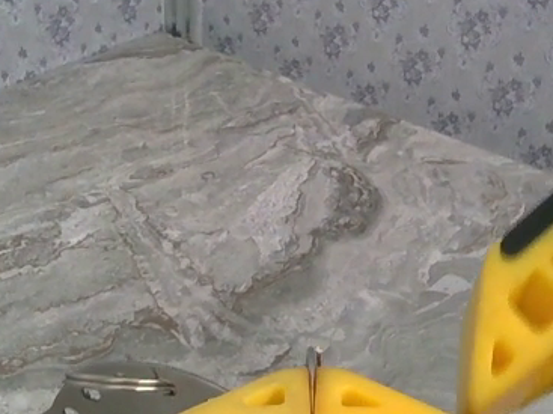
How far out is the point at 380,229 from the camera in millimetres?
503

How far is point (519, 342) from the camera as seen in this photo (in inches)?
4.73

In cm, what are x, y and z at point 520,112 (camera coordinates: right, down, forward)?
(28.5, -11.1, 67.3)

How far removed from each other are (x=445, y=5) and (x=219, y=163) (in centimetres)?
33.2

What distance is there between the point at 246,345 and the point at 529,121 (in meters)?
0.461

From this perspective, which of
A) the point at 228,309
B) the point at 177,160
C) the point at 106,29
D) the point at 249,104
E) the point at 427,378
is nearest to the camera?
the point at 427,378

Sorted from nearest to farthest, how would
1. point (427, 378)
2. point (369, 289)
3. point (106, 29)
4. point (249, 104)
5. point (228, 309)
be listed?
point (427, 378), point (228, 309), point (369, 289), point (249, 104), point (106, 29)

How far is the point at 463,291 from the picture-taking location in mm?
451

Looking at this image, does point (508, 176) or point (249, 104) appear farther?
point (249, 104)

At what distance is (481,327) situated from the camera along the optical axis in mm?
124

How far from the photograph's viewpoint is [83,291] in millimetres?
419

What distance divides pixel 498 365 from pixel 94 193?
17.32 inches

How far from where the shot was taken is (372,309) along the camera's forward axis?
16.86 inches

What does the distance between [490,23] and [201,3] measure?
42.0 centimetres

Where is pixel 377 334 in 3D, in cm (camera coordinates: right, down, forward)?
(7.0, 8.8, 41.0)

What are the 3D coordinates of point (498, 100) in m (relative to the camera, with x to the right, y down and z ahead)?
(0.261, -0.126, 0.682)

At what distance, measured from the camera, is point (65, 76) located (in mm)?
681

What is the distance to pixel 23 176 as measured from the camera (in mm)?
520

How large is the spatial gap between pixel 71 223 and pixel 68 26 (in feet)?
1.164

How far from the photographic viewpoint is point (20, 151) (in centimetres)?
55.2

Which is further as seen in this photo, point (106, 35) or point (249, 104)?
point (106, 35)

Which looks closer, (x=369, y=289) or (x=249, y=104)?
(x=369, y=289)
